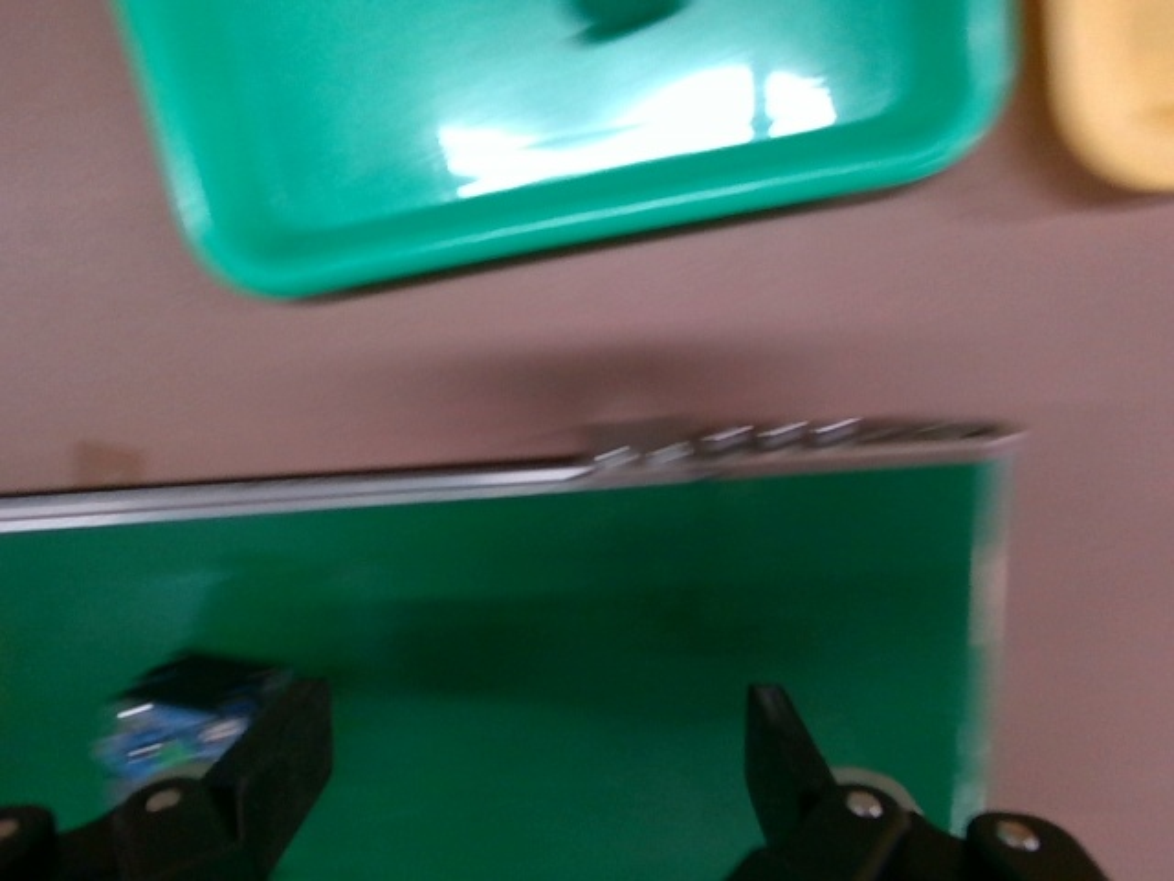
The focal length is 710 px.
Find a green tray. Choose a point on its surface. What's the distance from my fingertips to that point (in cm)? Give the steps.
Where the fingertips would meet: at (544, 702), depth ~ 16.4 cm
Green tray: at (353, 142), depth ~ 23.7 cm
Forward = object depth - fingertip depth = 23.7 - 16.4 = 7.3 cm
Right of the fingertips ~ -6.9 cm
Down from the fingertips ~ -16.1 cm
Distance = sqrt(forward**2 + right**2 + down**2) = sqrt(7.3**2 + (-6.9)**2 + (-16.1)**2) = 19.0 cm
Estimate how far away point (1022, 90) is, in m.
0.22
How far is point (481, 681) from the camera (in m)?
0.21
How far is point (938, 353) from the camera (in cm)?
24.3
